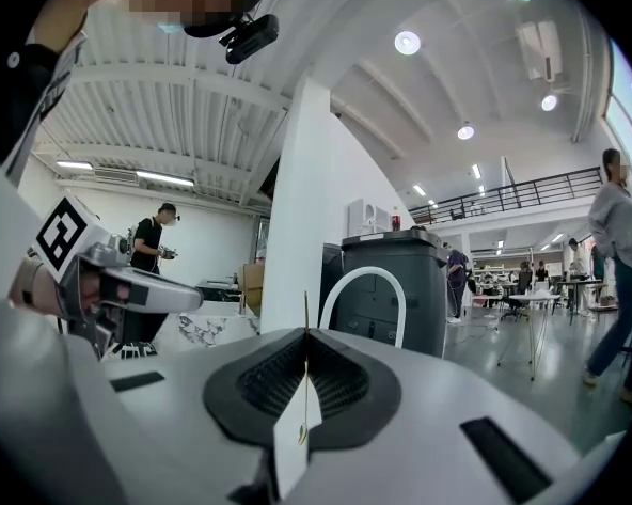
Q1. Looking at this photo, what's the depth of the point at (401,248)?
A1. 70.1 centimeters

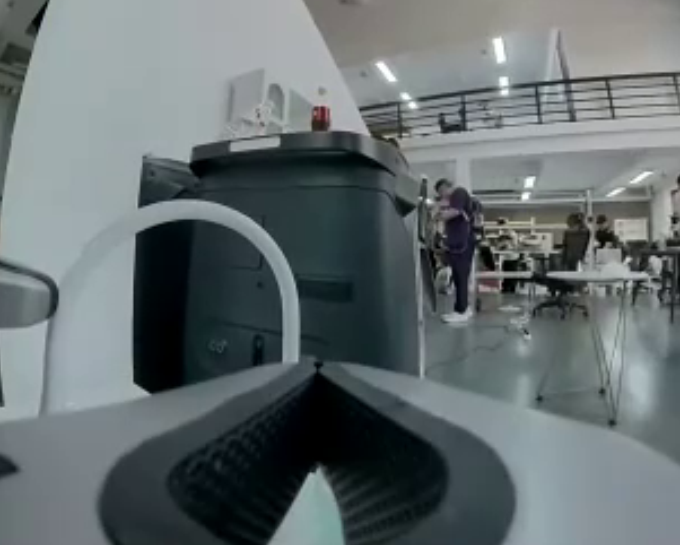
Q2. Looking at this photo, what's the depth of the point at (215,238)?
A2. 78.0 centimeters

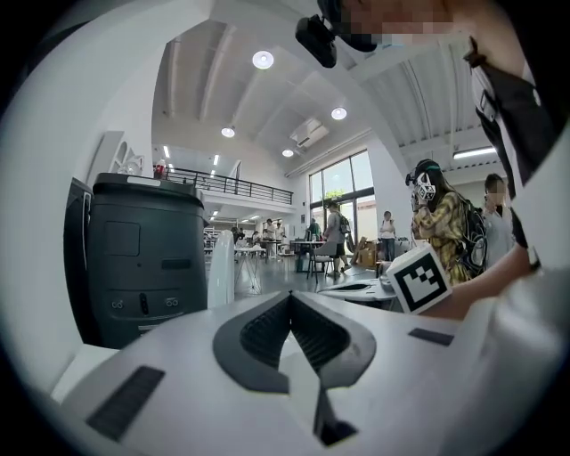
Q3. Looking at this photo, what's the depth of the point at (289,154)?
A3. 549.2 centimeters

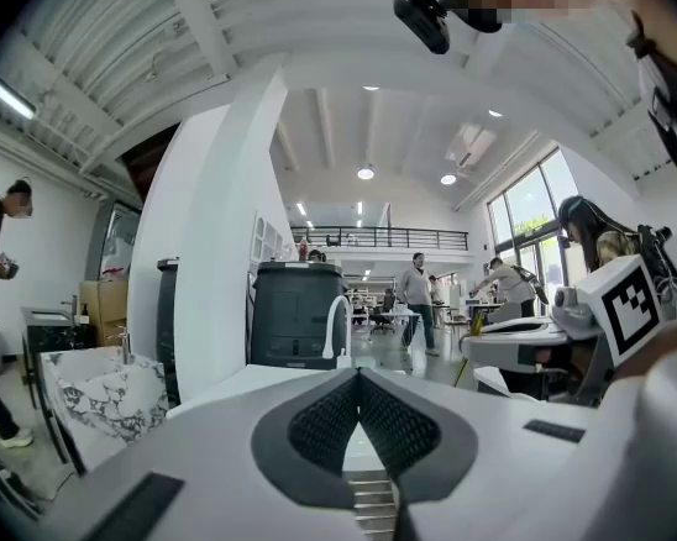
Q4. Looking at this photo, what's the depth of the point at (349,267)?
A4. 629.8 centimeters

